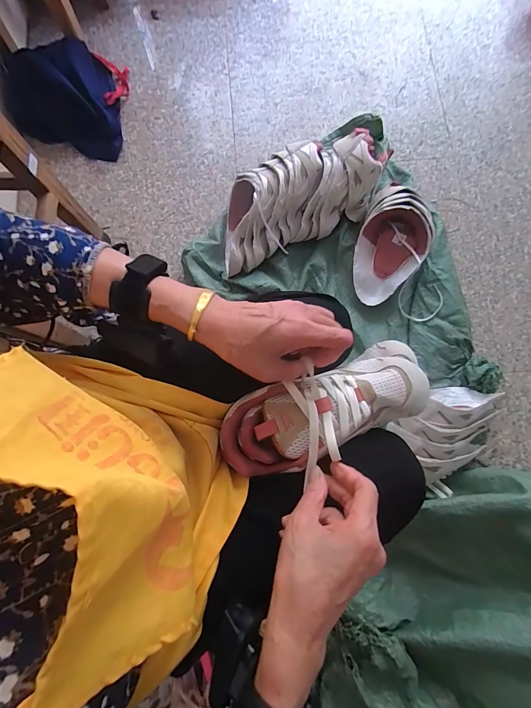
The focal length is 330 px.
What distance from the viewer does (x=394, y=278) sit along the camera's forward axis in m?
0.800

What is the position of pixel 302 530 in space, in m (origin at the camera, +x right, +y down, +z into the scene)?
(0.030, 0.146, 0.271)

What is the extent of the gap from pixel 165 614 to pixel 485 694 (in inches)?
26.51

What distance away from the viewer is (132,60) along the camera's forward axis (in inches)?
43.83

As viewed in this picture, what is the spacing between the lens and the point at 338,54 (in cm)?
108.5

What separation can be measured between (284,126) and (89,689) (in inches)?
48.41

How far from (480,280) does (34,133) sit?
4.382ft

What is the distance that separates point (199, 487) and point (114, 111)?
47.20 inches

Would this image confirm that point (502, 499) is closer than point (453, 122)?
Yes

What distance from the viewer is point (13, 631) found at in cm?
17.5

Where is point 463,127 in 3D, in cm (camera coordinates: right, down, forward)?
(60.4, -69.1, 100.0)

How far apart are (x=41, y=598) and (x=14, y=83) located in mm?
1306

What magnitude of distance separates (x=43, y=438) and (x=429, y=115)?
128.4cm

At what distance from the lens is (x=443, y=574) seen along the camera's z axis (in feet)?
2.132

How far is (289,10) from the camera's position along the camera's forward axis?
1183 mm

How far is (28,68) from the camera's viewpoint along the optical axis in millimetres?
902

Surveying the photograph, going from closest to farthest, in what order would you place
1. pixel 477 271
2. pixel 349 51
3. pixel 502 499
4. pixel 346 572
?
pixel 346 572
pixel 502 499
pixel 477 271
pixel 349 51

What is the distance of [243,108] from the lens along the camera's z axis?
102.2 centimetres

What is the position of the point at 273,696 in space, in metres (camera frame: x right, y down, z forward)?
(0.005, 0.230, 0.220)

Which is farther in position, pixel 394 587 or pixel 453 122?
pixel 453 122

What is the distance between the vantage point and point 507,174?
0.953 m

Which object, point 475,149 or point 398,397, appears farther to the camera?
point 475,149

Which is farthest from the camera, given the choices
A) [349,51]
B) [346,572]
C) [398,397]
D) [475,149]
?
[349,51]
